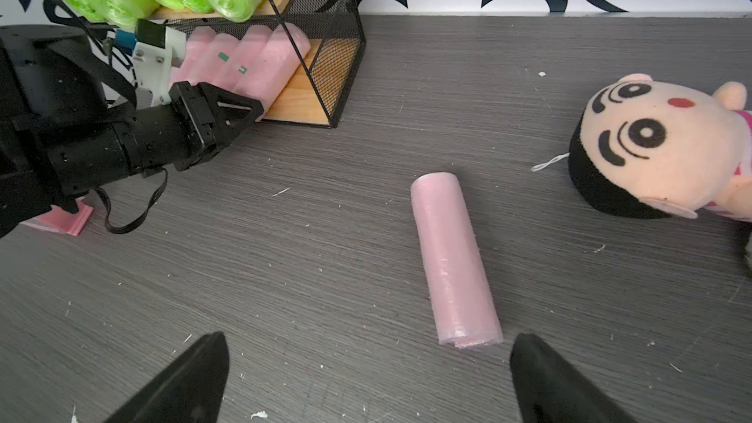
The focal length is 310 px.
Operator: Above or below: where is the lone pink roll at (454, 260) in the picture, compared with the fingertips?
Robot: In the picture, the lone pink roll at (454, 260) is above the fingertips.
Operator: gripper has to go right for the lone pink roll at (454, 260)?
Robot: Yes.
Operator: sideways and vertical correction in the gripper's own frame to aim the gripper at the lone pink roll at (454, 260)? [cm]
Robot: In gripper coordinates, pointing the fingers straight at the lone pink roll at (454, 260) calls for a shift of 6.6 centimetres to the right and 9.3 centimetres down.
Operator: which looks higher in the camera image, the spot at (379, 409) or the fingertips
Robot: In the camera image, the fingertips appear higher than the spot at (379, 409).
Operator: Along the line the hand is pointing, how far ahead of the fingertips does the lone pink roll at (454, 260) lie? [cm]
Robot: The lone pink roll at (454, 260) is 14.2 centimetres ahead.
